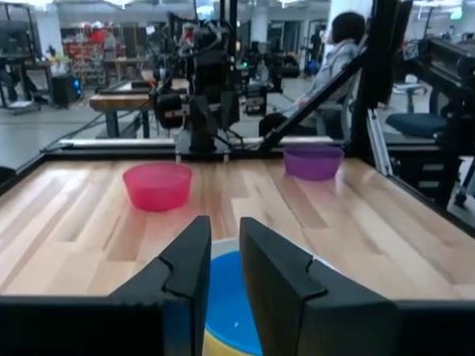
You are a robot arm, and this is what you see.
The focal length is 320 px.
Input: Forward gap along the approach axis between gripper tips and the blue bowl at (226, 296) (centimetres)? No need to be exact.
Output: 17
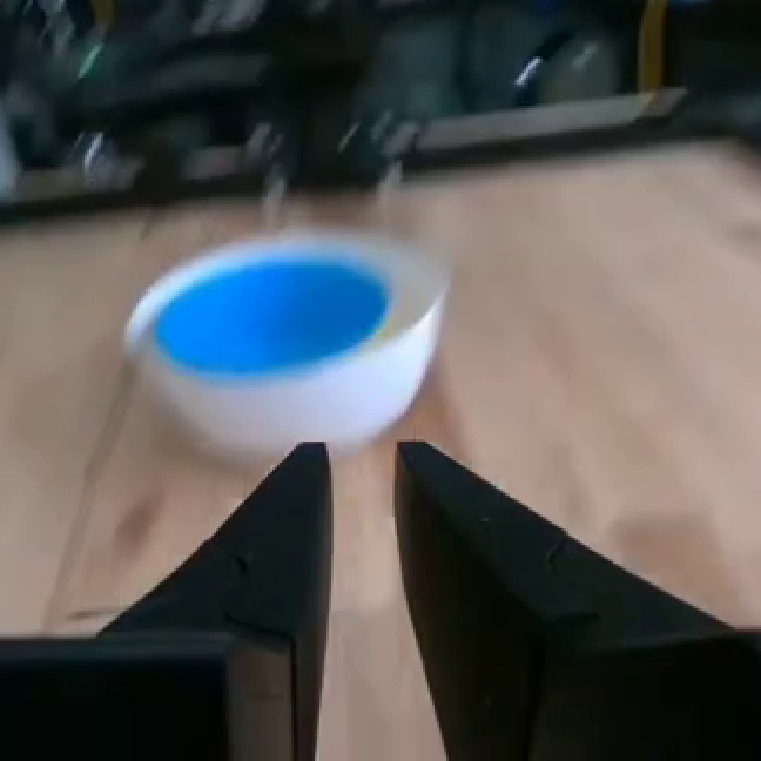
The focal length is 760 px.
Input: Forward gap along the approach axis between gripper tips and the white bowl at (327, 400) (centimetres)? No need to be exact.
Output: 21
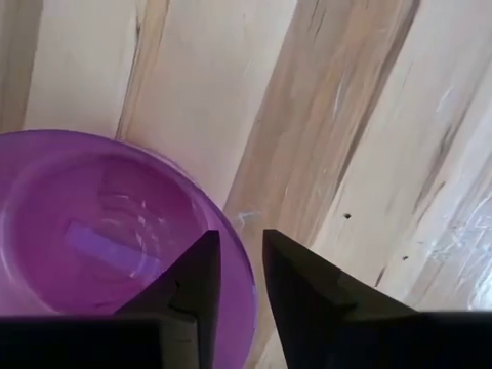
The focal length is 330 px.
Input: Forward gap along the approach axis between gripper tips and the purple bowl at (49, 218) (centimetres)? No need to be exact.
Output: 3
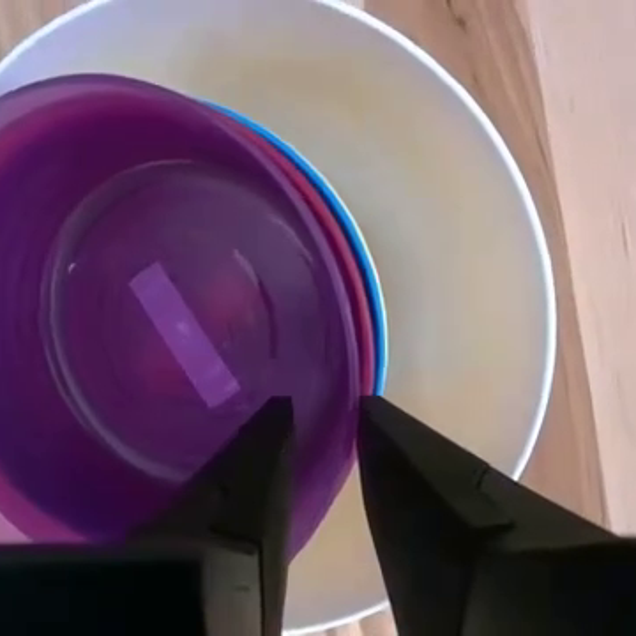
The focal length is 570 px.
Input: Forward gap along the approach axis between gripper tips and the white bowl at (299, 62) (centimetres)? No need to be exact.
Output: 8
